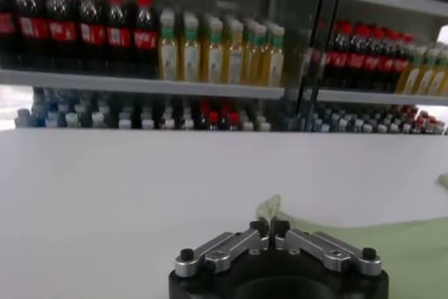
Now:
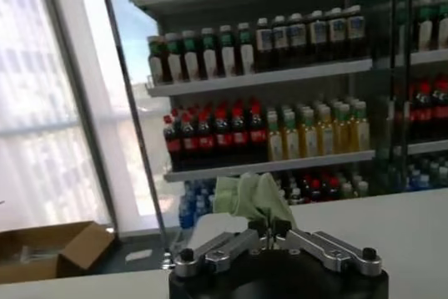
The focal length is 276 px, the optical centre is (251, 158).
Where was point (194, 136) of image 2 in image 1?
[40, 18]
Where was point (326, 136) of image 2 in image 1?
[234, 60]
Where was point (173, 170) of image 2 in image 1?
[2, 66]
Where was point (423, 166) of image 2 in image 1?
[325, 116]
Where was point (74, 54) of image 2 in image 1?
out of view
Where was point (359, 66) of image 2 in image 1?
out of view
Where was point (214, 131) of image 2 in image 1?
[77, 18]
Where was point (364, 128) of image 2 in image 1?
[278, 60]
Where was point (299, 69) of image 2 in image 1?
out of view
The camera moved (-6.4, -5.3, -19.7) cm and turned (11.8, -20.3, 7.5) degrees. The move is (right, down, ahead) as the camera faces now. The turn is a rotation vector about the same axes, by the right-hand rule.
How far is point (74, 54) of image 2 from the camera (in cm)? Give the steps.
In image 1: out of view, so can't triangulate
Depth by eye ≈ 164.8 cm
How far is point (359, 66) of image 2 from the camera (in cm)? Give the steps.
In image 1: out of view, so can't triangulate
Depth by eye ≈ 104.1 cm
